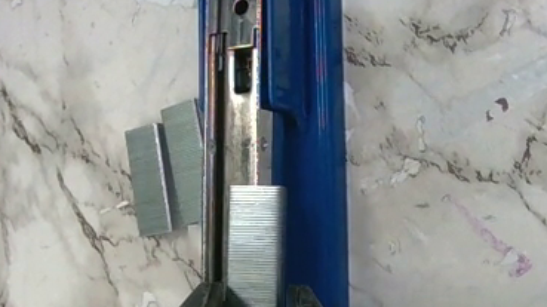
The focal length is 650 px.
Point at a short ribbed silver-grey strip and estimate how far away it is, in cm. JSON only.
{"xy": [144, 138], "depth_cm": 19.3}
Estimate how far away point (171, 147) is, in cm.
18.9
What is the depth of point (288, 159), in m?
0.165
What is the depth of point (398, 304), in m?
0.167
